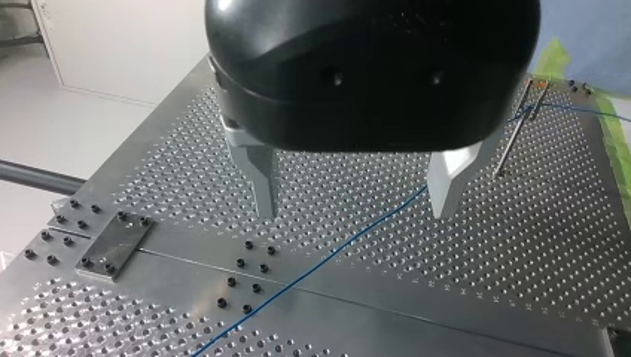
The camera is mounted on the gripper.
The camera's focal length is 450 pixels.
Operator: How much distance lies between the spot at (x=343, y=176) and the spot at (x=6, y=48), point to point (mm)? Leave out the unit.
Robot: 2273
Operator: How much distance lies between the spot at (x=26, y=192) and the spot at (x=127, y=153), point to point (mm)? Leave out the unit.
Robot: 1179
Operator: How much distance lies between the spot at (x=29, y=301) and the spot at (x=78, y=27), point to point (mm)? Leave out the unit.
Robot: 1601
